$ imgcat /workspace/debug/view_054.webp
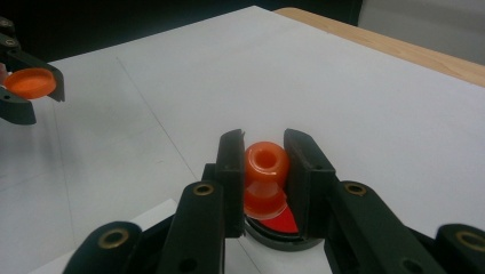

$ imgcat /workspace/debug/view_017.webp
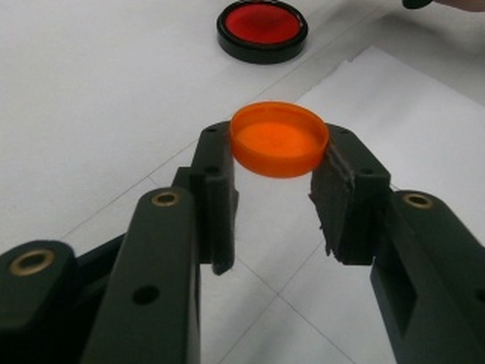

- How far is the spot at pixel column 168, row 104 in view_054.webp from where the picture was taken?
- 278 mm
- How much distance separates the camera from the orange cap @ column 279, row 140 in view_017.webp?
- 112 mm
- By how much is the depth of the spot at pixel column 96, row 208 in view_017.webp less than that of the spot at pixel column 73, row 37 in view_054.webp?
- 269 mm
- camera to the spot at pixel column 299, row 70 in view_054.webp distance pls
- 312 mm
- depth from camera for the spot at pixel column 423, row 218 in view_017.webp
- 71 mm
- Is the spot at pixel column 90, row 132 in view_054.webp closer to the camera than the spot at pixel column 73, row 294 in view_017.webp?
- no
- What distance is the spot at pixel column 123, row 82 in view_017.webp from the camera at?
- 222 mm
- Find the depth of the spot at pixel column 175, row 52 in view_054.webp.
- 373 mm
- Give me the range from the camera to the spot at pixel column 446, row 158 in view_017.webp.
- 194 mm
